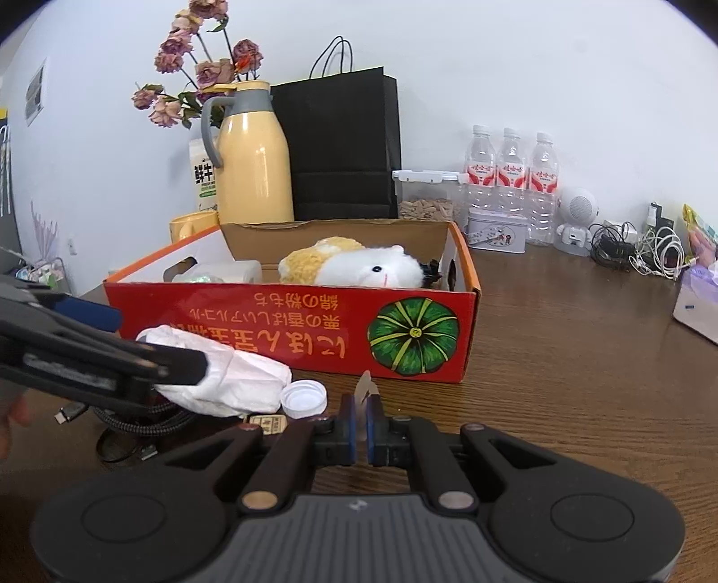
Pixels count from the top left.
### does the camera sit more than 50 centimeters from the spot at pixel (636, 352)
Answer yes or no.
No.

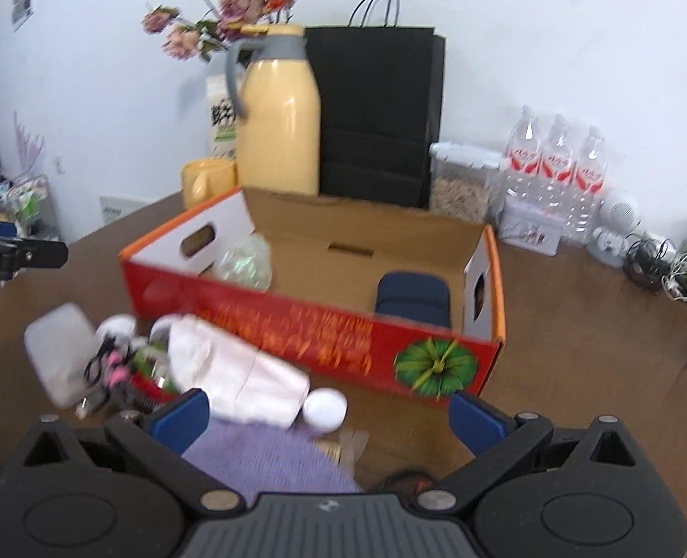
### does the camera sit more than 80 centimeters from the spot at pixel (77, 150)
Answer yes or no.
Yes.

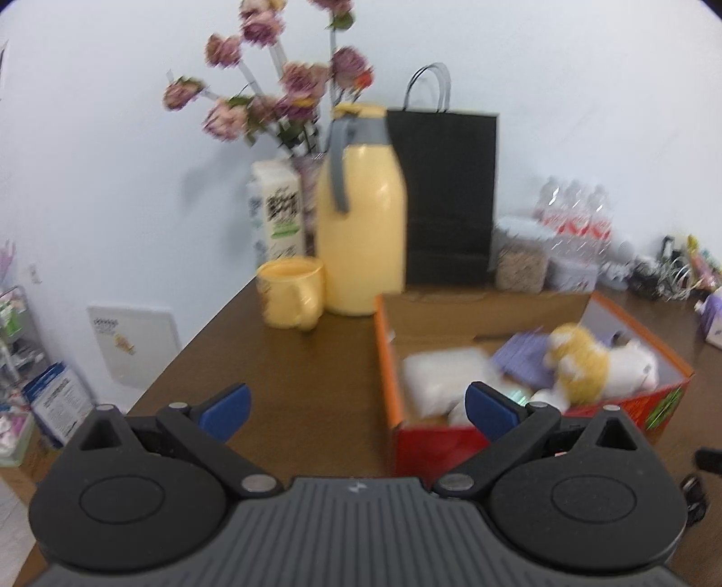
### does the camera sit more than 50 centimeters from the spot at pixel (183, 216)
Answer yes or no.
Yes.

